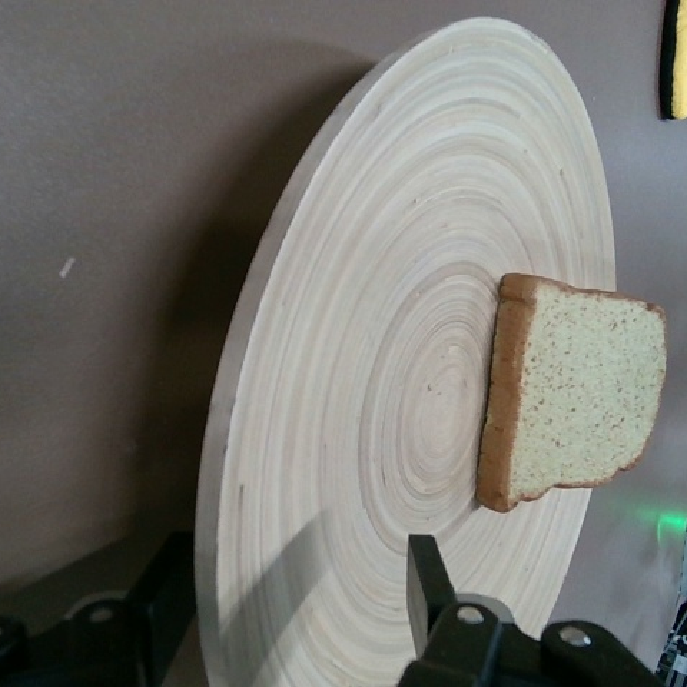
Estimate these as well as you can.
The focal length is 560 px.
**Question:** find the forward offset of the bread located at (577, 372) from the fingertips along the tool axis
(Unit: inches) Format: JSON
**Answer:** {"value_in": 5.0}

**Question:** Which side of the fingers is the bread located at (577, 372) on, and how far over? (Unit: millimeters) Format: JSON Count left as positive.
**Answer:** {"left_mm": -134}

